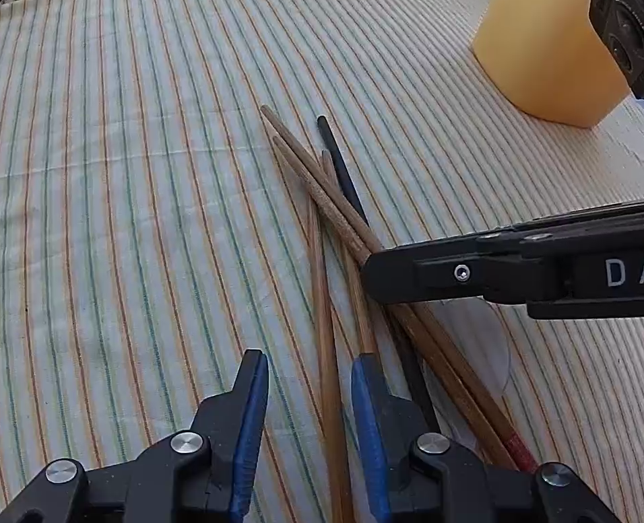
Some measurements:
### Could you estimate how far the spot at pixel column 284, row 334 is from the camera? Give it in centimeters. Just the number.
14.4

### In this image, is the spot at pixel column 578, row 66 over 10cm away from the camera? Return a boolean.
True

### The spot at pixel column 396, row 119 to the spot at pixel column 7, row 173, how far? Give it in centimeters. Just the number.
19.6

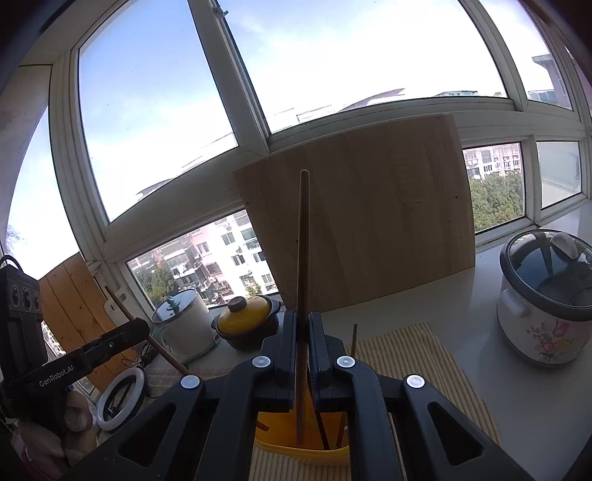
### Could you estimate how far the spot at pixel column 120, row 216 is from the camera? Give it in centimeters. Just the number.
59.0

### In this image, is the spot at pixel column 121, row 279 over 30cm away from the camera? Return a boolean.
True

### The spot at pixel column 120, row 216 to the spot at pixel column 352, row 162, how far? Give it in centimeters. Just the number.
73.5

